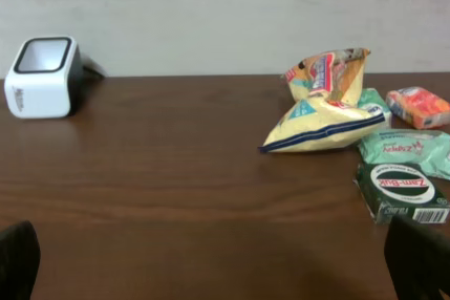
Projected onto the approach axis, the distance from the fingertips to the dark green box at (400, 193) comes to 7.3in.
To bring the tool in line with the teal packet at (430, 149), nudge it right.
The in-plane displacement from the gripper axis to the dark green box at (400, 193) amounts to 6.9in to the right and 4.4in down.
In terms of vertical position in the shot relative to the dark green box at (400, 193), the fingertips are further down.
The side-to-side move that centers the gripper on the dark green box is 6.9in to the right.
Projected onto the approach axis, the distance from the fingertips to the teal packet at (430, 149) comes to 10.0in.
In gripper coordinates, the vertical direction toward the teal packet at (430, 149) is down.
